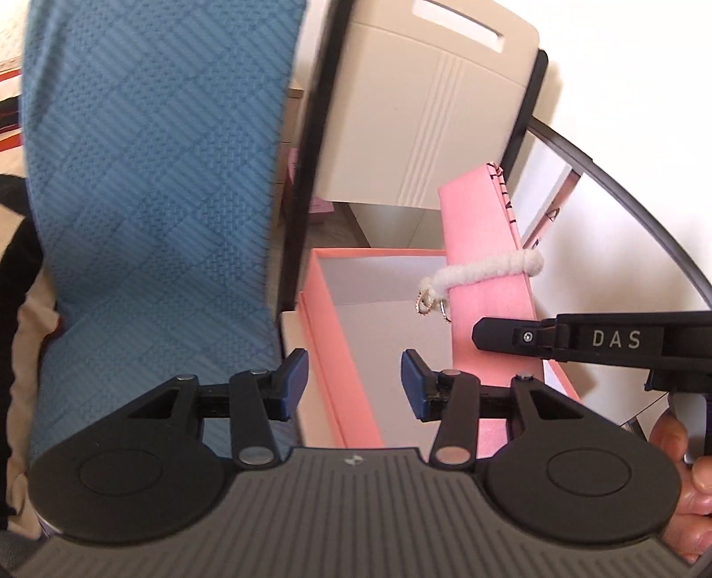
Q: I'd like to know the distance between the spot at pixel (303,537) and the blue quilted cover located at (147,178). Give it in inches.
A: 16
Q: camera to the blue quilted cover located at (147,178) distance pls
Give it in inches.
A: 13
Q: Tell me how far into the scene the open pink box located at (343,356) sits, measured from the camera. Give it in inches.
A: 14
